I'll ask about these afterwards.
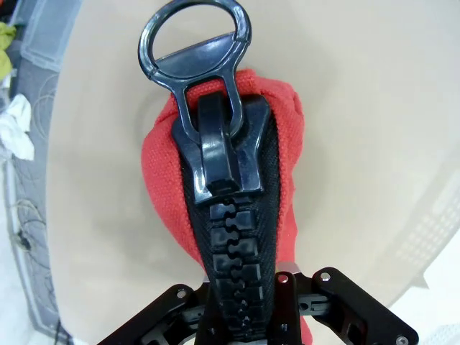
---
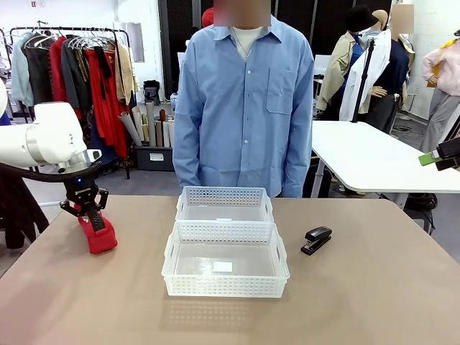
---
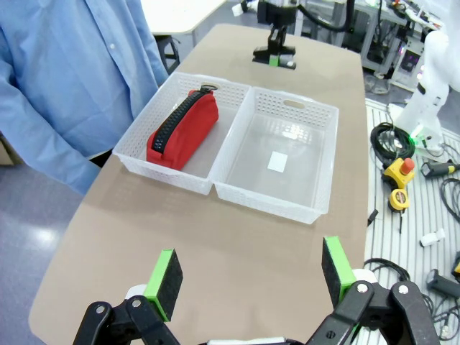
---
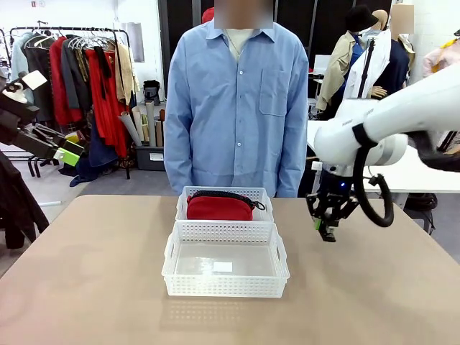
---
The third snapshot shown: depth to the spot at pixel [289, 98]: 595 mm
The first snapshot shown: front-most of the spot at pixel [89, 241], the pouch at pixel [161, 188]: The pouch at pixel [161, 188]
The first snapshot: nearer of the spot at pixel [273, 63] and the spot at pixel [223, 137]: The spot at pixel [223, 137]
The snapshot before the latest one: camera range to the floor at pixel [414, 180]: 715 mm
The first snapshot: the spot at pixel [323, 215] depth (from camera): 205 mm
